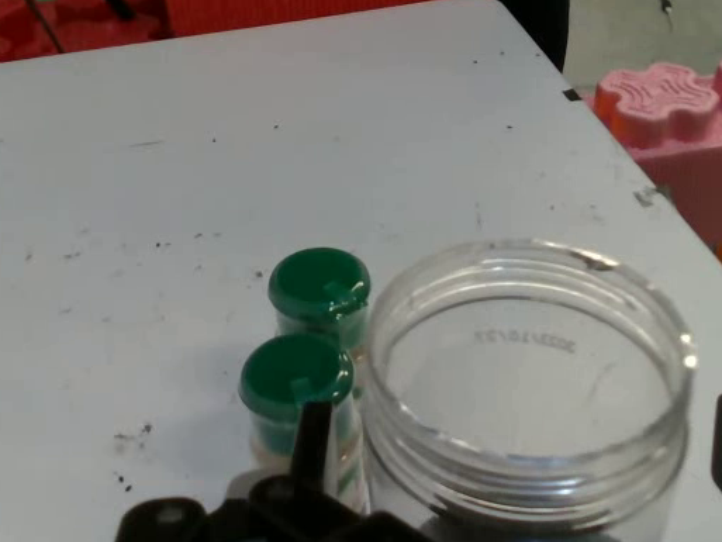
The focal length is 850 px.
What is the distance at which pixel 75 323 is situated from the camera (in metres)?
0.449

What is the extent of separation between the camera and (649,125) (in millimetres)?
947

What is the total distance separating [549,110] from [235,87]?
0.759ft

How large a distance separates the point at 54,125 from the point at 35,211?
10.9cm

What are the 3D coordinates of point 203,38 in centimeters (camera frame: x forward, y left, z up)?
(71.1, 13.1, 19.3)

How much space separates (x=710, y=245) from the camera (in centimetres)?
108.3

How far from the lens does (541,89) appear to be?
23.77 inches

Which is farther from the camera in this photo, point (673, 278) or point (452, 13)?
point (452, 13)

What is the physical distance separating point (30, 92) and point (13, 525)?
405 mm

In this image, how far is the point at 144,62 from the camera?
2.248 ft

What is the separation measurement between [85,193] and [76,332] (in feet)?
0.436

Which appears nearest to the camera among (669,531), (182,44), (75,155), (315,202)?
(669,531)

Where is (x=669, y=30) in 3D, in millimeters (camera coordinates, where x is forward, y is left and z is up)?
(1901, -681, 533)

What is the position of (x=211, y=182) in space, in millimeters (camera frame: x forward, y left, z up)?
(544, 95, 57)

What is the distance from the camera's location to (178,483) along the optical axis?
0.364 meters

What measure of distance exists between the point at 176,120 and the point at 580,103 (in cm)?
28.2

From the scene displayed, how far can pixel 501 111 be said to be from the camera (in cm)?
58.4

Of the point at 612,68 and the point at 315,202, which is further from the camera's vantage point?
the point at 612,68

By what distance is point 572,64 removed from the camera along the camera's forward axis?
5.985ft

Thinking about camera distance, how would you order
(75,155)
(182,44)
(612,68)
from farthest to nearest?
1. (612,68)
2. (182,44)
3. (75,155)

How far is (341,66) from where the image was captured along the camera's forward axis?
655mm

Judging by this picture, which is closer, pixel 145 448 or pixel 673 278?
pixel 145 448

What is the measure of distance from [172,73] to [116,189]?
15.9 cm
